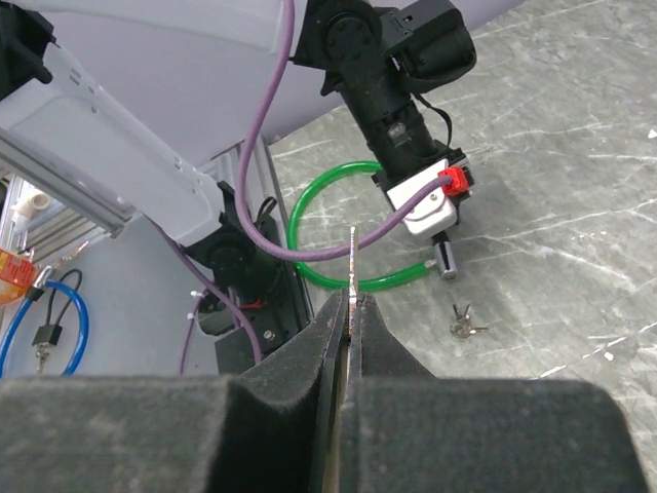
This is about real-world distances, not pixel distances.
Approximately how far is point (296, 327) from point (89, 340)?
0.354 metres

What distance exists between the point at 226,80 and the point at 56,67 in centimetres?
37.3

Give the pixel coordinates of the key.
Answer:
[350, 258]

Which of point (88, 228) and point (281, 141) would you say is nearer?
point (281, 141)

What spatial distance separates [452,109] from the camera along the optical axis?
605 millimetres

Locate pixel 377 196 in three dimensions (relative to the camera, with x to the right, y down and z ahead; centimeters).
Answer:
(6.6, -6.6, 58.5)

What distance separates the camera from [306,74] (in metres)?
0.695

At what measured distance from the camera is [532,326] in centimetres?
41.5

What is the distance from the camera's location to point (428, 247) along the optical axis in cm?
51.2

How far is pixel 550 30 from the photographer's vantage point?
23.56 inches

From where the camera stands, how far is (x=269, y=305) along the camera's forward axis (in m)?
0.560

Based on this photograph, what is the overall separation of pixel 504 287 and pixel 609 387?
13.2 cm

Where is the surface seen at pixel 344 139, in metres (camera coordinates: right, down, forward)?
(0.025, -0.162, 0.672)

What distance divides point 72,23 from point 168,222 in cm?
33.2

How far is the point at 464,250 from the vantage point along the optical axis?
19.26 inches

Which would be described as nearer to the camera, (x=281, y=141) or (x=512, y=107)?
(x=512, y=107)

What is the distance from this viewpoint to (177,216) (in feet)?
1.440

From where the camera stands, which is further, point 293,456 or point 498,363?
point 498,363
